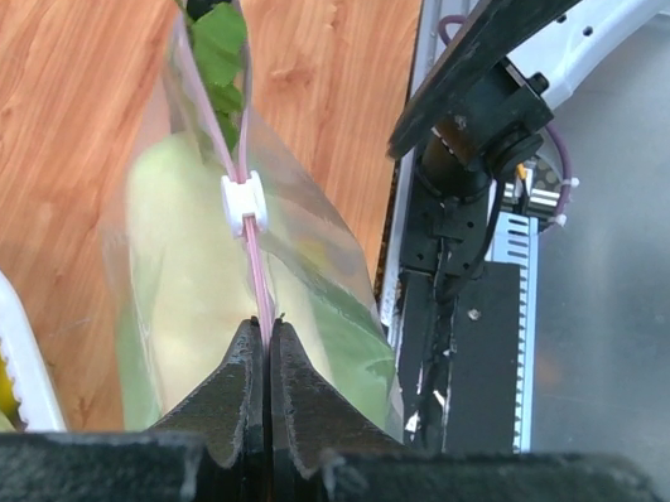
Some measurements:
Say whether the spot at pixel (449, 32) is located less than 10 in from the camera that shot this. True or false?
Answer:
false
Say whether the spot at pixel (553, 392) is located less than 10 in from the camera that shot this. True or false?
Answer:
false
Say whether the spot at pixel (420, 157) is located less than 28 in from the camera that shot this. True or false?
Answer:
true
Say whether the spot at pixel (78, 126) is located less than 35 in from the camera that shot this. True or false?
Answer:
true
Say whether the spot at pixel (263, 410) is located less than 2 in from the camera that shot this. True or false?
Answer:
false
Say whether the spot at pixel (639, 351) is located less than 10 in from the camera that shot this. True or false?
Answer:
false
